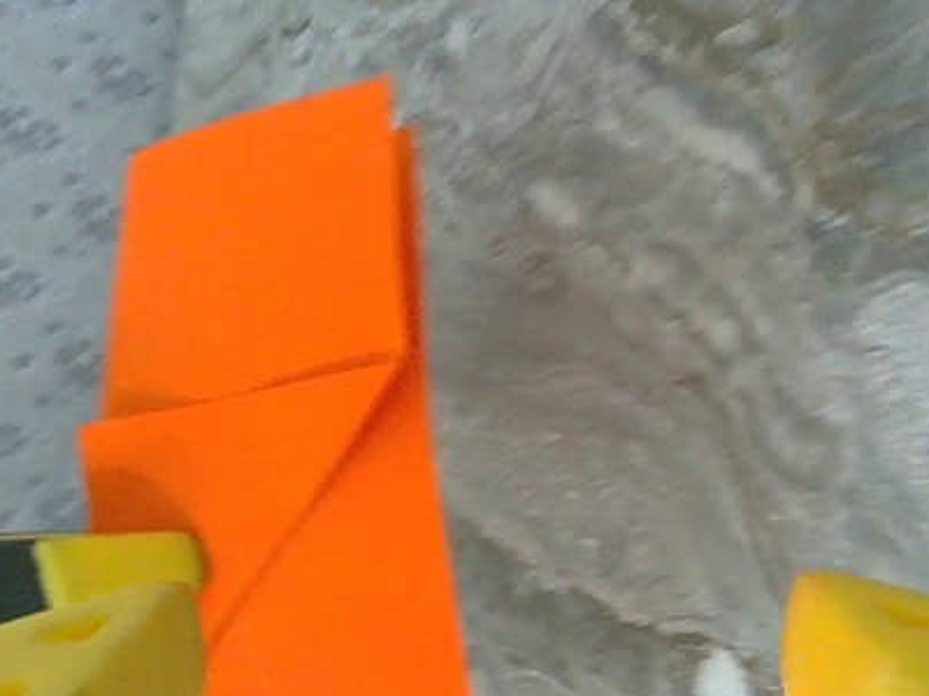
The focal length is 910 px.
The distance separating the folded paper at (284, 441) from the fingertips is 161 mm.
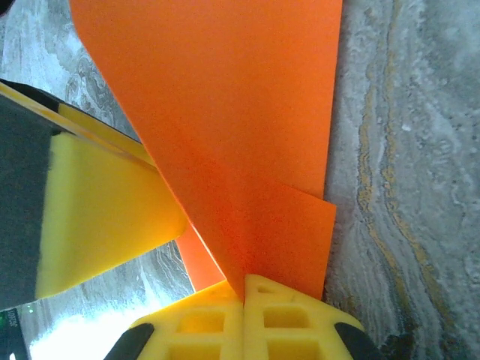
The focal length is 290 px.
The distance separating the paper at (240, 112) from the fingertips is 56 mm.
